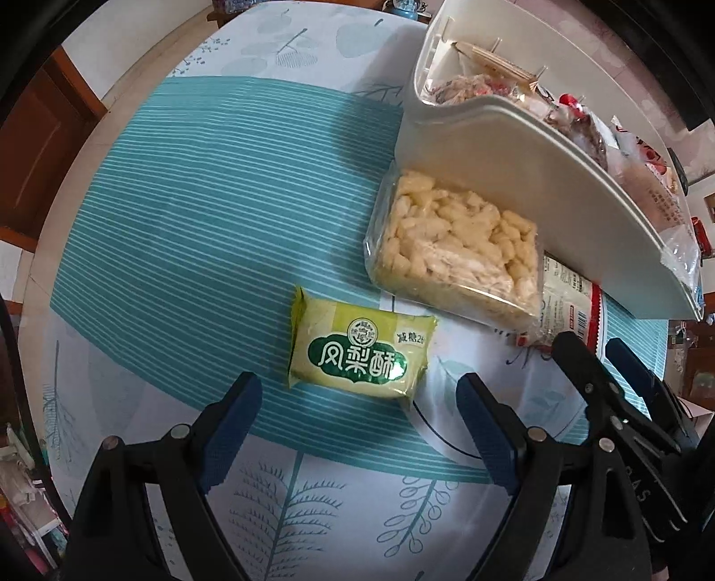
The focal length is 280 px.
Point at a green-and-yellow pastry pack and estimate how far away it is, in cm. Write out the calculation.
Position in the image: (362, 349)
Endpoints: (347, 391), (366, 307)
Apparent size = √((366 - 347)² + (391 - 307)²) = 86 px
Actual size ≈ 3.9 cm
Distance from the camera = focal length · actual size / apparent size = 280 · 3.9 / 86 = 12.7 cm
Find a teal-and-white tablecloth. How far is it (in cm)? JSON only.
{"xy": [201, 201], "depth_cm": 13.7}
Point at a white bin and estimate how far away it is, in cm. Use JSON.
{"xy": [514, 179], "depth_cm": 10.1}
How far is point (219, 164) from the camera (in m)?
0.141
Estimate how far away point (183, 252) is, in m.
0.133
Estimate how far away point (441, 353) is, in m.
0.142
